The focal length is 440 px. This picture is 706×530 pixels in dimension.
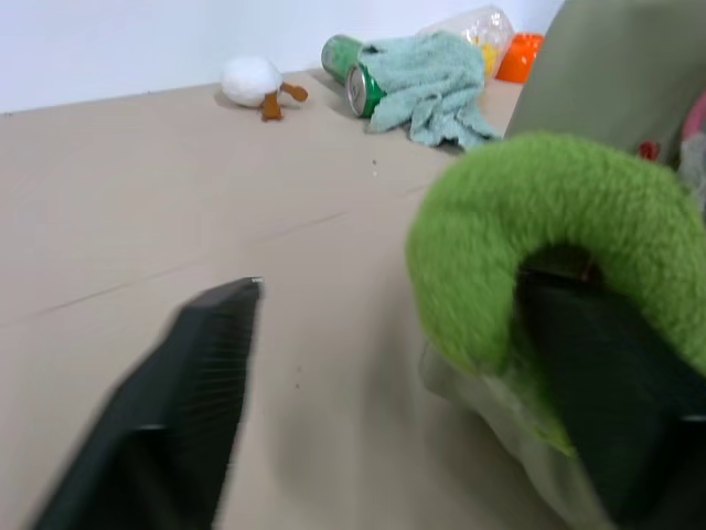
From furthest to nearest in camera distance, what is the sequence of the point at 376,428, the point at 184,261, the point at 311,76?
the point at 311,76 → the point at 184,261 → the point at 376,428

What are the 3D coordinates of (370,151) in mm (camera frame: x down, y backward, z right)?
(-103, -396, 16)

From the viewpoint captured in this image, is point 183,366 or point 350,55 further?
point 350,55

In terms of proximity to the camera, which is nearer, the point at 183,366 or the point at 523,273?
the point at 183,366

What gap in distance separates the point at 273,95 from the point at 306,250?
247 mm

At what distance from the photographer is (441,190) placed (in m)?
0.088

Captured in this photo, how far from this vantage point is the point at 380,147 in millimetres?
406

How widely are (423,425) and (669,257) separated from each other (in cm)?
12.5

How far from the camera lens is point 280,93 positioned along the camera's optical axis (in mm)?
464

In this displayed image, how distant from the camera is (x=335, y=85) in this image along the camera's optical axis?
1.789 ft

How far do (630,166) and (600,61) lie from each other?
4.1 cm

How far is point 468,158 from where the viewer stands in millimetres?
87

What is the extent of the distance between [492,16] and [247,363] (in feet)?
1.746

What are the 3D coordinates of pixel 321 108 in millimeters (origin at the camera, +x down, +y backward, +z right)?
(-173, -480, -35)

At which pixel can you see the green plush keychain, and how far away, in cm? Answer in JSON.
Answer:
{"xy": [552, 232], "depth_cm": 8.1}

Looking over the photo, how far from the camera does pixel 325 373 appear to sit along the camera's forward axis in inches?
7.57

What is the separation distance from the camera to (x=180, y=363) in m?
0.066

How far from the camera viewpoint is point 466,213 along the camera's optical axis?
84 millimetres
